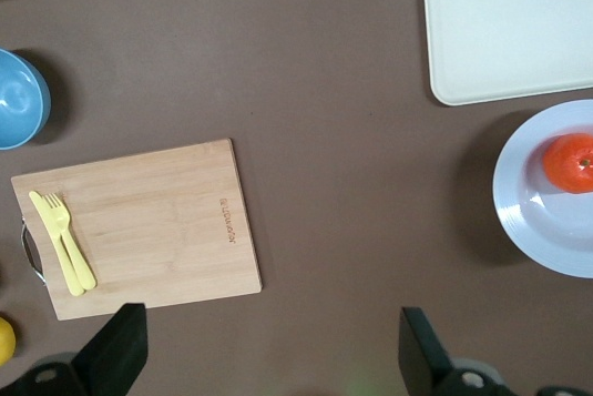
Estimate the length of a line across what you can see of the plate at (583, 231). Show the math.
Real span ≈ 25.3 cm
Opposite edges: (572, 101), (572, 275)
Span in pixels = 275 − 101 = 174 px
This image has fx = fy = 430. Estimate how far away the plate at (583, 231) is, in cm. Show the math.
Distance from the camera = focal length × real span / span in pixels = 430 × 25.3 / 174 = 62.5 cm
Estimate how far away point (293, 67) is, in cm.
59.5
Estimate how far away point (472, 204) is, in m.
0.636
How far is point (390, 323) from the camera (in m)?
0.678
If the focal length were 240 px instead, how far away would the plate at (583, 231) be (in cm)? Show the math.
Distance from the camera = focal length × real span / span in pixels = 240 × 25.3 / 174 = 34.9 cm
